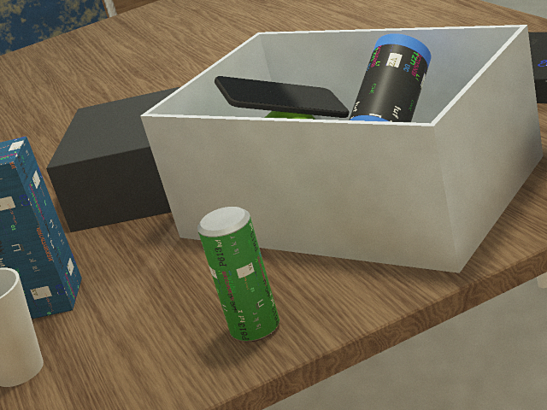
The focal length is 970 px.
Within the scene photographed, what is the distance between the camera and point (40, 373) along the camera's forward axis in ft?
3.375

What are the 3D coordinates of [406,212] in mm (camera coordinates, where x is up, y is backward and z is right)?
(-8, -1005, 138)

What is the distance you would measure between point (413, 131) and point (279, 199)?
20.6 cm

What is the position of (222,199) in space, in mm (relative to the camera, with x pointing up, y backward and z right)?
(7, -1146, -60)

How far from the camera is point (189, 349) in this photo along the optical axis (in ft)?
3.289

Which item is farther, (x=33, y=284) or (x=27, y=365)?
(x=33, y=284)

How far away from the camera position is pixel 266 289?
971mm

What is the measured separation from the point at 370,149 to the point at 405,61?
158 mm

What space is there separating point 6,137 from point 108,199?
509 millimetres

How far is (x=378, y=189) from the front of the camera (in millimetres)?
1009

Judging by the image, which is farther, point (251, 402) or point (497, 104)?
point (497, 104)

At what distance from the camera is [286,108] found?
1147 mm

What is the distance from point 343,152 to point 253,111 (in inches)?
13.22

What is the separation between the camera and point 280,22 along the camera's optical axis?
192.4 centimetres

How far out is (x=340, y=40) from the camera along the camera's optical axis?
125.3cm

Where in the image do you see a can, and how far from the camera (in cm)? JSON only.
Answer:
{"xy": [238, 273], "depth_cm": 94.6}

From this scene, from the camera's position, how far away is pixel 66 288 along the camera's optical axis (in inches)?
44.16
